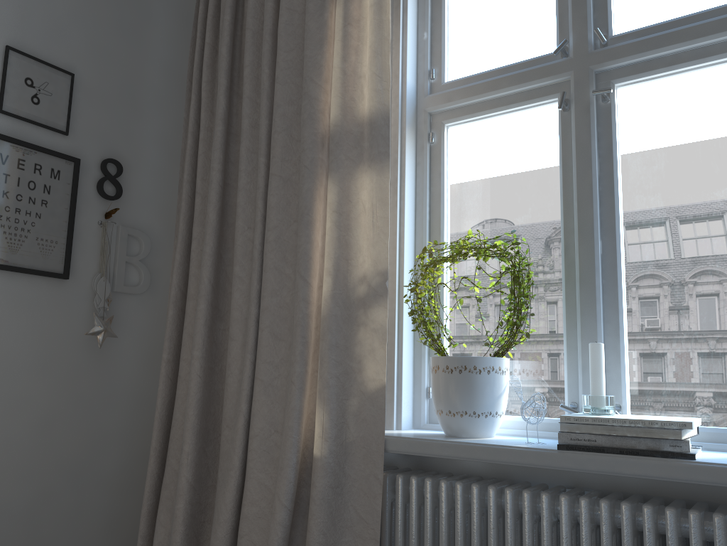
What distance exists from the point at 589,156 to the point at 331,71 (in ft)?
2.61

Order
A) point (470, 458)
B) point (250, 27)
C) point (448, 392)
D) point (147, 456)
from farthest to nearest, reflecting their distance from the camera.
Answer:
point (147, 456) → point (250, 27) → point (448, 392) → point (470, 458)

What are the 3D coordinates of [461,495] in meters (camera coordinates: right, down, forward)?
(0.24, 0.52, 1.55)

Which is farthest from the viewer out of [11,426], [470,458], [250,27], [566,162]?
[250,27]

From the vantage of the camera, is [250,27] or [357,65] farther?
[250,27]

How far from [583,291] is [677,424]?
1.51 ft

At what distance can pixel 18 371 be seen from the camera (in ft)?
6.38

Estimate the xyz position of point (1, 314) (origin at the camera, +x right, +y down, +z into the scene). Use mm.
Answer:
(-1103, 91, 1919)

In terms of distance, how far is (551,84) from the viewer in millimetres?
1819

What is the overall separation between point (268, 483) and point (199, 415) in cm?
31

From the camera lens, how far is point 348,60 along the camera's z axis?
183cm

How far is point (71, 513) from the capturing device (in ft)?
6.75

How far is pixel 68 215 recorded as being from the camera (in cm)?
211

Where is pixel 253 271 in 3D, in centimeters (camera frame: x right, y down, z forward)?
(-33, -4, 189)

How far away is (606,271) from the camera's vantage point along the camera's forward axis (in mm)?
1659

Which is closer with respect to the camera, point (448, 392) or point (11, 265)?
point (448, 392)

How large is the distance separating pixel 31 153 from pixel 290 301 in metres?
0.99

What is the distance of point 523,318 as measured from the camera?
5.44ft

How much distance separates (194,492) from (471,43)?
163 centimetres

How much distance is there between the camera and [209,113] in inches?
85.6

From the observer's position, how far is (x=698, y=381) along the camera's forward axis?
152cm

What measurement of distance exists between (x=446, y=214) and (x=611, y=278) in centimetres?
55

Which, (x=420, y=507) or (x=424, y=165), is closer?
(x=420, y=507)
